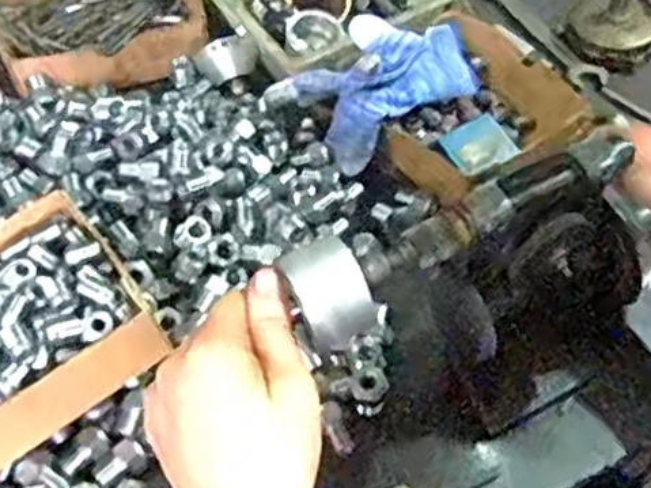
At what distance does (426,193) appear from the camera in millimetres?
632

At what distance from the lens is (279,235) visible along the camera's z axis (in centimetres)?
56.9

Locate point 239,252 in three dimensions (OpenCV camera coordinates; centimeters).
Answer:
(-5.7, 0.5, 56.0)

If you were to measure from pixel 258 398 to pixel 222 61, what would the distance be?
0.41 meters

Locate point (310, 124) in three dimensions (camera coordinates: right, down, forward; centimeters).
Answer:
(-1.2, -9.7, 66.3)

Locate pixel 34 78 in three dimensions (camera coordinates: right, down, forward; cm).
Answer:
(-23.5, -13.5, 67.2)

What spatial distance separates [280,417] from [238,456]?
2.2 centimetres

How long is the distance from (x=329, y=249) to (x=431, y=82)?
12.47 inches

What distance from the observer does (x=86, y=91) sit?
2.251 feet

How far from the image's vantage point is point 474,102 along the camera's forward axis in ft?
2.19

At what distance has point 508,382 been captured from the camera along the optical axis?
524mm

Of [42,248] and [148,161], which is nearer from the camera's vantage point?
[42,248]

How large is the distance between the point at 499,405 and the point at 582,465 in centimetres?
5.9

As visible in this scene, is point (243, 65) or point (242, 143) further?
point (243, 65)

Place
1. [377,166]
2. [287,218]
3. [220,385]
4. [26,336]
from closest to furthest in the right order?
[220,385]
[26,336]
[287,218]
[377,166]

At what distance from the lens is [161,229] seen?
0.57m

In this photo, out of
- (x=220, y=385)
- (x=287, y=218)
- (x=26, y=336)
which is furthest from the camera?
(x=287, y=218)

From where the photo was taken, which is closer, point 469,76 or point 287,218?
point 287,218

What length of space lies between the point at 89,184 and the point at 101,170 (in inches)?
0.58

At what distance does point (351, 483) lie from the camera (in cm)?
49.3

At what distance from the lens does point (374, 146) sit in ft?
2.06

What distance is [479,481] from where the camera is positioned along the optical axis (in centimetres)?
49.8

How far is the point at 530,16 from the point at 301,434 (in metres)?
0.55
